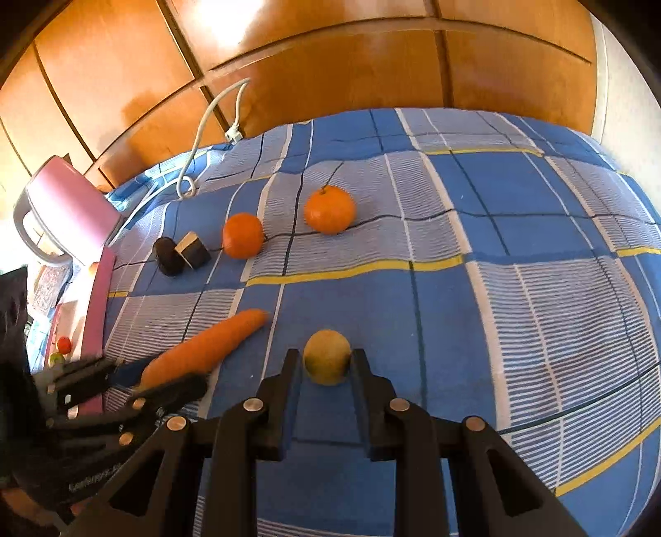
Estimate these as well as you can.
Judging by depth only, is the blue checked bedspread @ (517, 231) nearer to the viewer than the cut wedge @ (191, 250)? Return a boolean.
true

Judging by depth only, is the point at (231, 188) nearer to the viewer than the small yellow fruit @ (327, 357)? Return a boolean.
false

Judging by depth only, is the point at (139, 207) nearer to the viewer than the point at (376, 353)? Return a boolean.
false

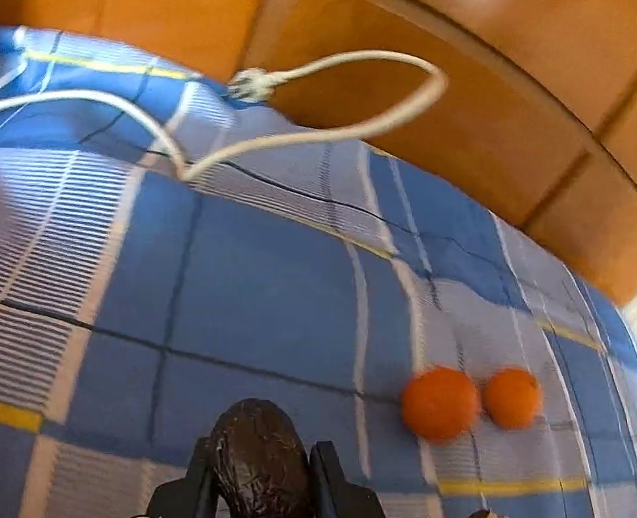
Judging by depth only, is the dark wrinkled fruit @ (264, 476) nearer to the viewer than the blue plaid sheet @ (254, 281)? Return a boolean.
true

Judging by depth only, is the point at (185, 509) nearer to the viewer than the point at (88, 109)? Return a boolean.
true

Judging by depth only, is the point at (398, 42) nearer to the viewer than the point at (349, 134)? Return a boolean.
false

